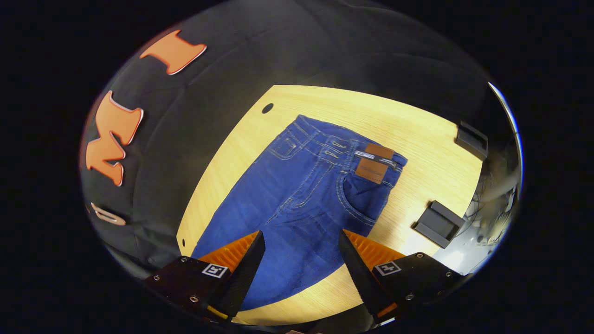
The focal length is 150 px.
Going straight from the waist located at (x=334, y=144) to point (x=308, y=280) covers 27.4 cm.
Point (x=229, y=80) has a depth from the camera of 44.1 cm.
Of the waist located at (x=334, y=144) and point (x=257, y=180), the one with the larger depth is point (x=257, y=180).
From where the picture was taken, point (x=248, y=136) is about 47.3 cm away.
Looking through the camera, point (x=324, y=100) is about 35.2 cm away.
Point (x=336, y=162) lies at roughly 23.7 cm from the camera.
Of point (x=288, y=158) and point (x=308, y=280), the one sitting further away is point (x=288, y=158).
